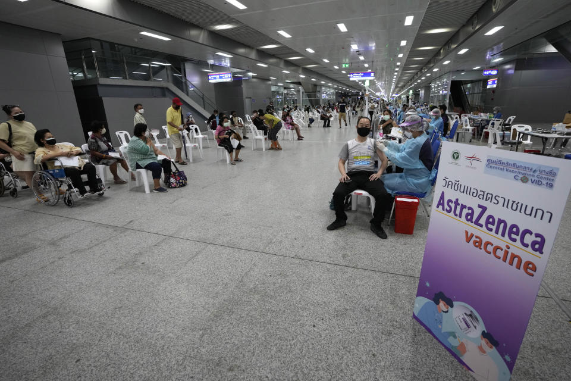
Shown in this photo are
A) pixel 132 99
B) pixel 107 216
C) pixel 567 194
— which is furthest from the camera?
pixel 132 99

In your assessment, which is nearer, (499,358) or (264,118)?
(499,358)

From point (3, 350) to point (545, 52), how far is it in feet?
67.1

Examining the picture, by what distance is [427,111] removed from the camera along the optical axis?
13492 mm

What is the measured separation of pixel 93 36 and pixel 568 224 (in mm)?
12861

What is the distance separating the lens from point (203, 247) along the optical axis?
308 cm

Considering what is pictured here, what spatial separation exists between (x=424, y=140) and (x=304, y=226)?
1777 millimetres

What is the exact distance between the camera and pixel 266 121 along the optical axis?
9.12 metres

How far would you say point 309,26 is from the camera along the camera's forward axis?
962cm

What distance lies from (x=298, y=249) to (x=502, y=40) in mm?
14745

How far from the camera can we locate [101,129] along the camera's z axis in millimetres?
5340

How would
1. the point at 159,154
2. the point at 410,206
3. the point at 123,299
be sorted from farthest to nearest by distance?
the point at 159,154 → the point at 410,206 → the point at 123,299

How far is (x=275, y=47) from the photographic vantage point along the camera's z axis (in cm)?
1437

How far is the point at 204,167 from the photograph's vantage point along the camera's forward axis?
281 inches

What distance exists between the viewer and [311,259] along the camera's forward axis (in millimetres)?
2791

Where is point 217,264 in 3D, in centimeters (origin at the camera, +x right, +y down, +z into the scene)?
(-69, 76, 275)

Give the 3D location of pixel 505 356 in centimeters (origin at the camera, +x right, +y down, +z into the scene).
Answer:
(108, 81, 132)

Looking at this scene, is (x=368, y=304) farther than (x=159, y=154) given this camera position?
No

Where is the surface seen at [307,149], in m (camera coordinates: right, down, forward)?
(0.76, -1.45, 9.46)

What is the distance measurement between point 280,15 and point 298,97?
27118 millimetres

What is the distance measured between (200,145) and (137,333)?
776 centimetres

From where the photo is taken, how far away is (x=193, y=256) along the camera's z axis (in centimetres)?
291

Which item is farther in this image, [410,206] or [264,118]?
[264,118]
